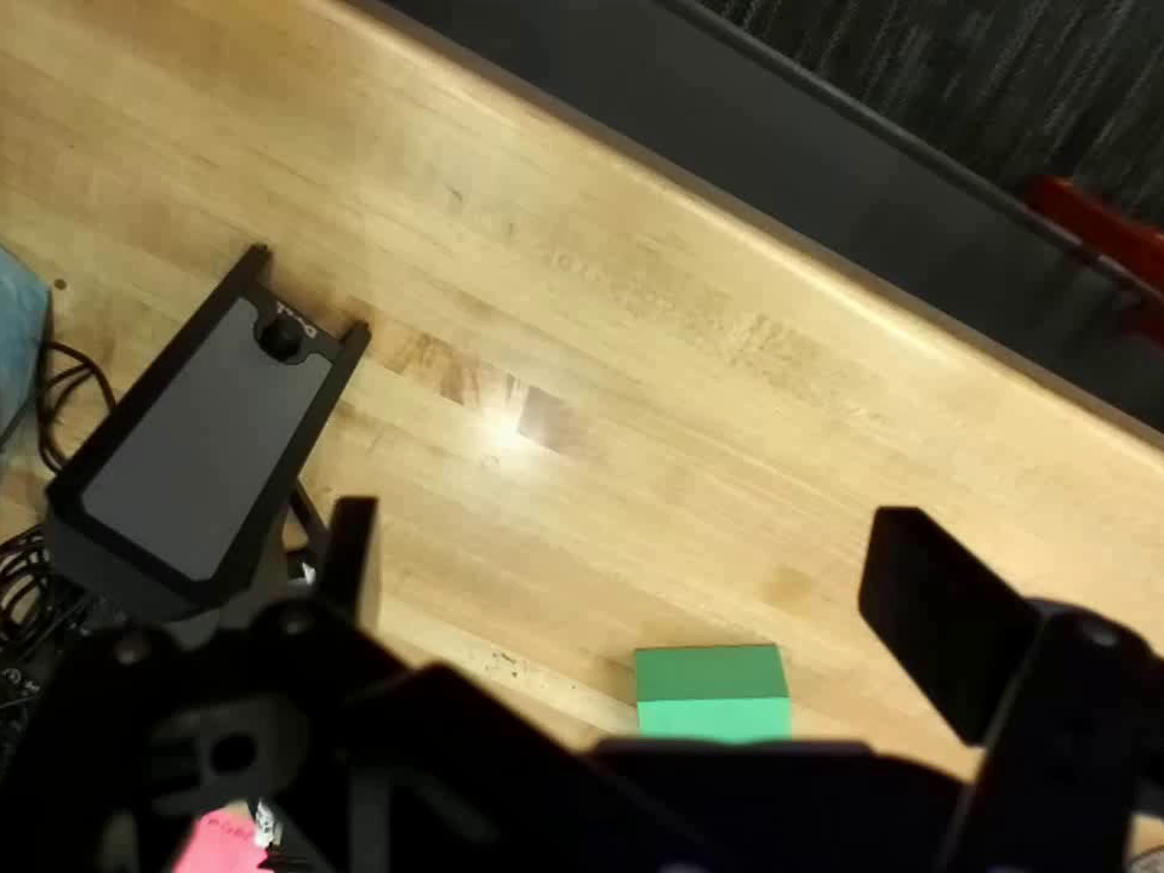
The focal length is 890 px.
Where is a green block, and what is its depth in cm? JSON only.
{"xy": [712, 692], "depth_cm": 45.7}
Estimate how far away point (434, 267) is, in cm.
38.0
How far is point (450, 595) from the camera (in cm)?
48.0
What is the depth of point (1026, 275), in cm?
127.5
